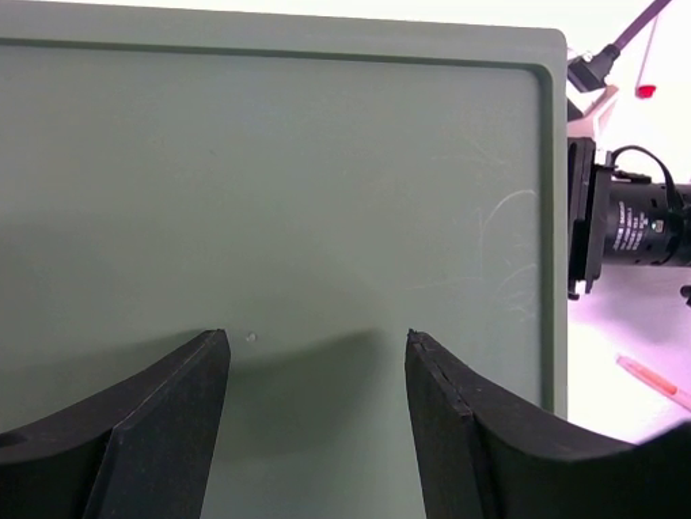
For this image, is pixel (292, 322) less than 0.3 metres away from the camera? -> Yes.
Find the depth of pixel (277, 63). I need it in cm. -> 15.1
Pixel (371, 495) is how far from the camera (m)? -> 0.160
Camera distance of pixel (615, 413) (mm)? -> 426
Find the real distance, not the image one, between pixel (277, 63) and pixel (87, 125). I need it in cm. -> 5.4
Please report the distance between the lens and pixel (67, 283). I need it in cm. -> 14.0
